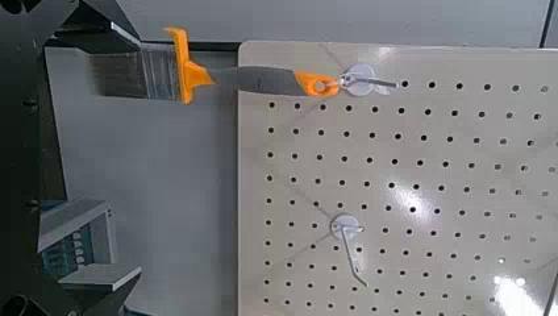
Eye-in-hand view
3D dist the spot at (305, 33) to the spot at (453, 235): 30.0 cm
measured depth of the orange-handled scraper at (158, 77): 26.0 cm
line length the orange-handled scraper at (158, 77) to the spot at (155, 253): 27.4 cm
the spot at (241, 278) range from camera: 38.2 cm
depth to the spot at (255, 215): 35.9 cm
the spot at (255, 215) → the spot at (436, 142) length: 22.7 cm
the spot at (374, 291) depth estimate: 37.1 cm
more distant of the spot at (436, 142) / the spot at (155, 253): the spot at (155, 253)
